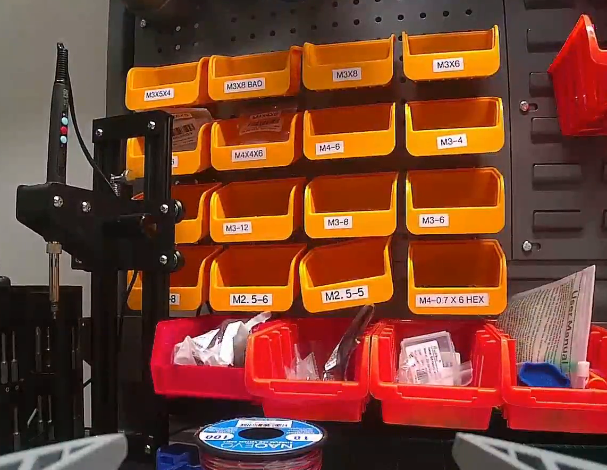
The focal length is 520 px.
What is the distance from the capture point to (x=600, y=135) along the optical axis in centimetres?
53.9

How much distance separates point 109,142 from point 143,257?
14.0cm

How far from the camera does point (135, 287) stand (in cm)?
56.2

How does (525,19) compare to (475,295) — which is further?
(525,19)

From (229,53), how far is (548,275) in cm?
45.4

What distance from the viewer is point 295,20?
63.3cm

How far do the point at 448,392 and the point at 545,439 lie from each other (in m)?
0.286

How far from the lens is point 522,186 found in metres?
0.556

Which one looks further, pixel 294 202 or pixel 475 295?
pixel 294 202

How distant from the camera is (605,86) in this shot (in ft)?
1.355

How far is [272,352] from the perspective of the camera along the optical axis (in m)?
0.443

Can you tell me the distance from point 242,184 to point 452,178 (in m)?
0.219

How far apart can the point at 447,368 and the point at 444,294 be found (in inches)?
2.79

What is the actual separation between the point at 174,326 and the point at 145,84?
28.3cm

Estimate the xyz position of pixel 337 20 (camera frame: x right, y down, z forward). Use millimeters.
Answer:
(41, -253, 621)

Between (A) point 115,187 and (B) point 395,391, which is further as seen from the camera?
(A) point 115,187

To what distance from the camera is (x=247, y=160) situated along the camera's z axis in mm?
545

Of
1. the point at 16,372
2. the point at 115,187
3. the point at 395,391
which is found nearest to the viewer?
the point at 395,391

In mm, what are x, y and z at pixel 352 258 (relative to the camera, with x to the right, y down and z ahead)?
(51, 22, 523)

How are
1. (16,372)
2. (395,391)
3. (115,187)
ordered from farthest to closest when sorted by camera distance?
(115,187), (16,372), (395,391)

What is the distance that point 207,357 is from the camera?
0.445 m

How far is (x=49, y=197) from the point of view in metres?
0.409

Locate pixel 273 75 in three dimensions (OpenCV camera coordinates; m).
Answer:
(-0.030, -0.166, 0.547)
